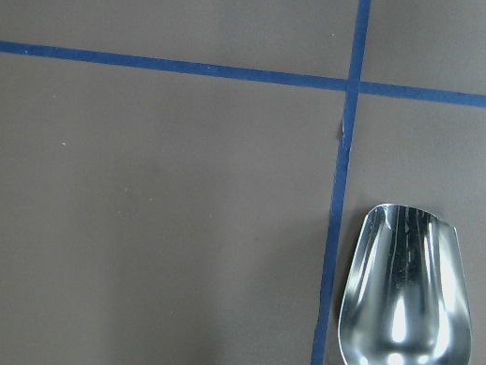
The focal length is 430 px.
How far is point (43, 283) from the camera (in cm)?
37.9
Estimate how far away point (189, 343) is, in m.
0.368
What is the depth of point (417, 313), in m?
0.333
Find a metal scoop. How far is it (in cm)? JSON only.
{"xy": [405, 309], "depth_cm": 33.5}
